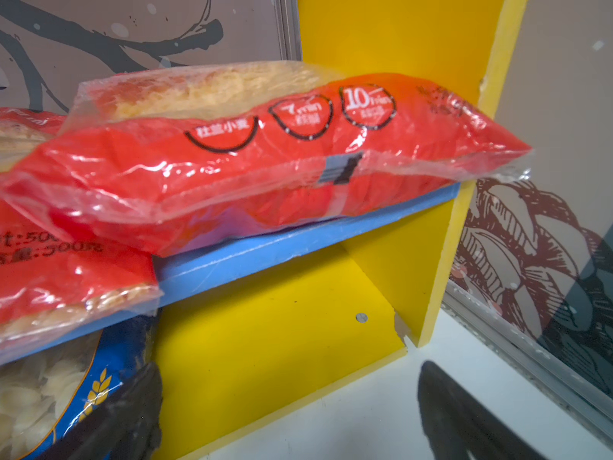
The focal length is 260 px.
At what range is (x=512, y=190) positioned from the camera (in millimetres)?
231

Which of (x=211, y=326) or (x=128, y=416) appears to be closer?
(x=128, y=416)

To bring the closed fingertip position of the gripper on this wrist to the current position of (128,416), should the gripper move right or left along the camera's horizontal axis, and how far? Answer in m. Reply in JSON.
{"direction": "left", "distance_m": 0.045}

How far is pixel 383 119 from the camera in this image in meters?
0.09

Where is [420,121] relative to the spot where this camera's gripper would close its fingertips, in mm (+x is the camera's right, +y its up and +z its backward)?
(49, 87, -3)

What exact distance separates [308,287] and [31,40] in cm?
45.0

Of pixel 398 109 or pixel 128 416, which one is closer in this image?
pixel 128 416

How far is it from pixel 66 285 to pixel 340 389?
0.614ft

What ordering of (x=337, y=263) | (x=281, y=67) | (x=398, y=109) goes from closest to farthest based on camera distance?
(x=398, y=109)
(x=281, y=67)
(x=337, y=263)

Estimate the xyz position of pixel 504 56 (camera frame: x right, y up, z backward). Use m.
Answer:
(0.080, 0.066, -0.109)

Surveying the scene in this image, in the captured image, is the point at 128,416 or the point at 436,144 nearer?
the point at 128,416

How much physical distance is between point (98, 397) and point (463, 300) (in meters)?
0.34

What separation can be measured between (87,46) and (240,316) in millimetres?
399

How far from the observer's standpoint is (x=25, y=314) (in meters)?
0.07

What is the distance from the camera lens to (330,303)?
0.25 metres

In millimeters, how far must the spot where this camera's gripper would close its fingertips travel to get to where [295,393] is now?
112

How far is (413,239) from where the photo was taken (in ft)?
0.60

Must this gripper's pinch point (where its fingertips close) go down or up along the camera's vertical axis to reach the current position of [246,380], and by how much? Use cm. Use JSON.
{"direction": "down", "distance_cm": 5.9}

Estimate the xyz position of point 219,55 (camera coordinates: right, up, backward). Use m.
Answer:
(-0.141, 0.262, -0.403)

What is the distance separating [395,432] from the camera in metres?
0.18

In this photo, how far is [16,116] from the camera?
0.14 meters

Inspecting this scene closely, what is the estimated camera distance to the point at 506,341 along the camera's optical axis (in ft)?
0.90

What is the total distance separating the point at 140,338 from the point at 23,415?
6.8cm

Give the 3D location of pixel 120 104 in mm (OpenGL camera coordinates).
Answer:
(-90, 57, -118)

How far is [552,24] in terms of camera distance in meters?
0.17

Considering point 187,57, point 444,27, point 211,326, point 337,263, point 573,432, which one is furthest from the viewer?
point 187,57
